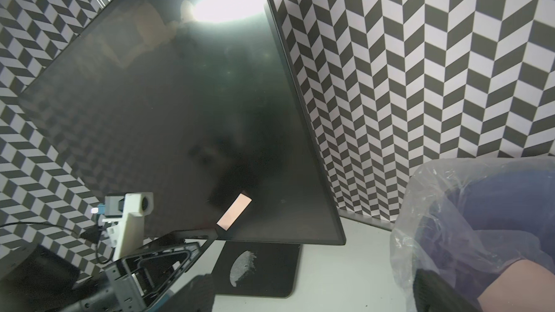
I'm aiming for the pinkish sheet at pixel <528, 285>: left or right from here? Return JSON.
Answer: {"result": "right"}
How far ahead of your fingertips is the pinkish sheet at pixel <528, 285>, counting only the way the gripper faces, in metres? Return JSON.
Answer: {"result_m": 0.072}
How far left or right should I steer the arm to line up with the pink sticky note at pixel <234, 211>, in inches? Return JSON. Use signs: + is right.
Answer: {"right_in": -4.0}
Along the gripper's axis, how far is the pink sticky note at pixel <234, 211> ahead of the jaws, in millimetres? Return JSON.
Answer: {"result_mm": 199}
